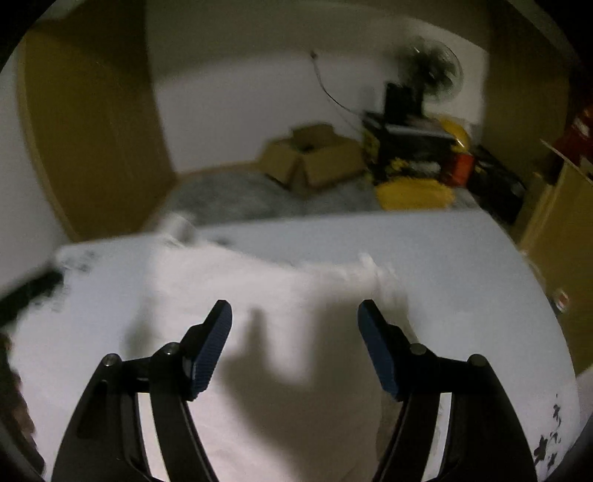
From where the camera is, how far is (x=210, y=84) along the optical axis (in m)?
1.110

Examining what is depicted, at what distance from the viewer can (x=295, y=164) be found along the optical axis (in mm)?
1054

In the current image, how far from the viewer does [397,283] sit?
1.137ft

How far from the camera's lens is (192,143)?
1.395 m

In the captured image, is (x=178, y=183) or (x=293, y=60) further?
(x=178, y=183)

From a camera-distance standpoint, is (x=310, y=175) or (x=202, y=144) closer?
(x=310, y=175)

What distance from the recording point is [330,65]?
3.543 ft

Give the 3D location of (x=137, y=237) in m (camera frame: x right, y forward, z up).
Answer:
(-0.402, 0.462, 0.022)

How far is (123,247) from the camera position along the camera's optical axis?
445 mm

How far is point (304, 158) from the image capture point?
1.029 meters

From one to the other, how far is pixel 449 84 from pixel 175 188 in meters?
1.883

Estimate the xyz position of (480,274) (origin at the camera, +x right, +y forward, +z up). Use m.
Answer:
(0.357, 0.343, -0.056)

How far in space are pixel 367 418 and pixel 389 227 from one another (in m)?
0.366

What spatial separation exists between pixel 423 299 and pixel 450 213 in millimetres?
301

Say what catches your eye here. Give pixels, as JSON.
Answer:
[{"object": "garment", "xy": [230, 282]}, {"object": "fan", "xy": [437, 71]}]

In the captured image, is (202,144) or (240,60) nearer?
(240,60)

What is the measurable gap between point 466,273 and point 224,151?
5.183 ft

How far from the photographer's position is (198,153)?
1.456 metres
